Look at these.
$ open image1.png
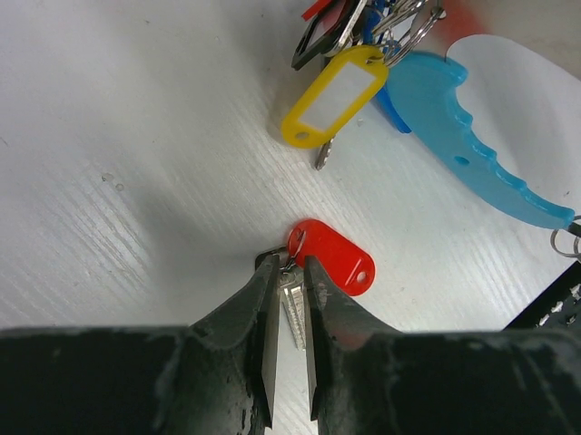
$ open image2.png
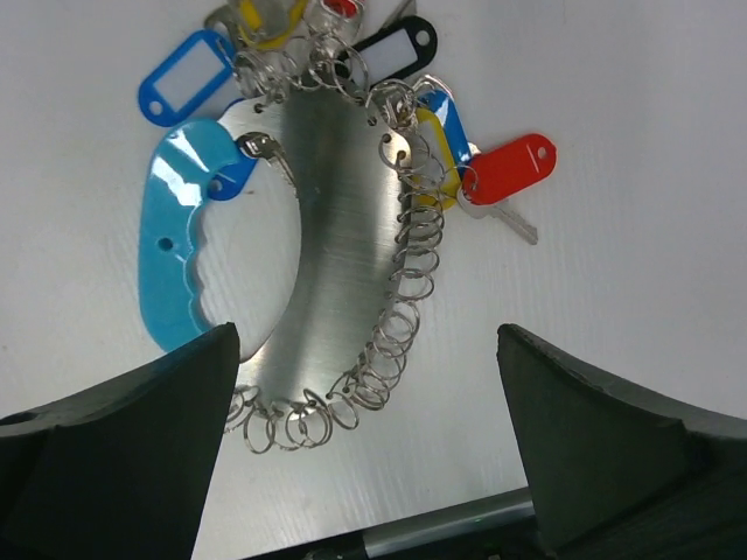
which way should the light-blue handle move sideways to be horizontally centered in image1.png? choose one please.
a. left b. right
a.
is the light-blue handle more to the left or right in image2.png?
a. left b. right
a.
